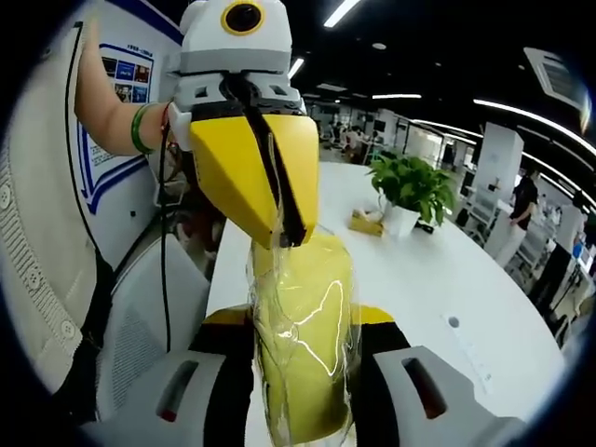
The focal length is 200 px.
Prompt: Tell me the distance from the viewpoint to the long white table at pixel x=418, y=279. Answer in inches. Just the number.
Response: 19.8

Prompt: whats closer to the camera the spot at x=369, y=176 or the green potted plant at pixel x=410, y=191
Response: green potted plant at pixel x=410, y=191

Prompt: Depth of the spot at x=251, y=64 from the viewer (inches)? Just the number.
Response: 4.0

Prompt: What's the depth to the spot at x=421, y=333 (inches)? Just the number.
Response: 13.2

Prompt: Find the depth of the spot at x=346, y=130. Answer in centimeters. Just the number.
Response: 525.3

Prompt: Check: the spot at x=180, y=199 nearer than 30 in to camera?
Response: no

